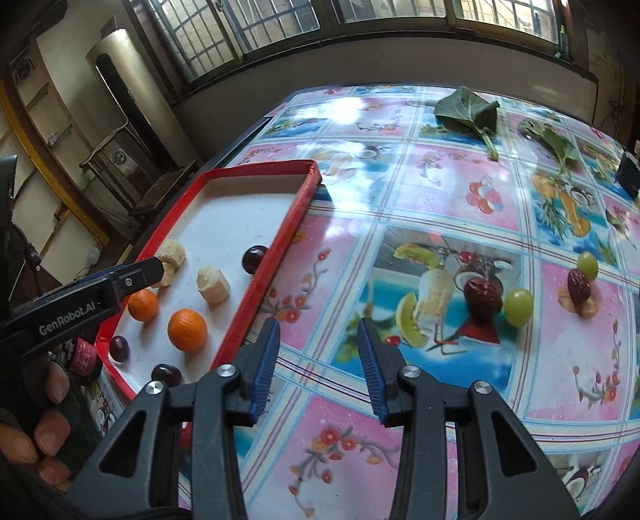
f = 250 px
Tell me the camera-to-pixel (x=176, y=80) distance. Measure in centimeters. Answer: 129.0 cm
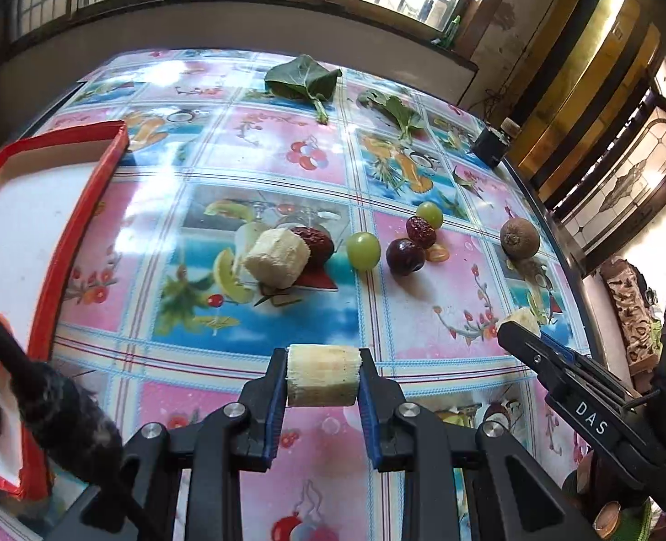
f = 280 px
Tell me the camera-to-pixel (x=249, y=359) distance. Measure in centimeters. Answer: 14.2 cm
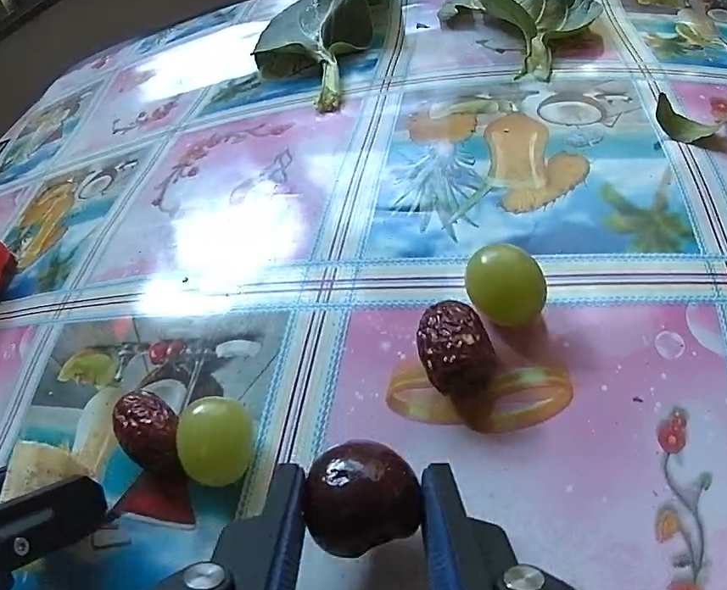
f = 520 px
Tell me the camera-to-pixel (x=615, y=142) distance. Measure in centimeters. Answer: 20.1 cm
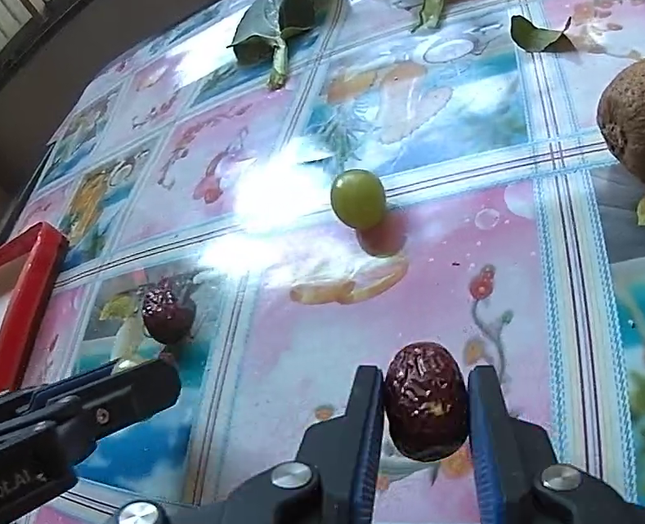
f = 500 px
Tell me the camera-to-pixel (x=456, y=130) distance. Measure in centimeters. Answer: 22.1 cm
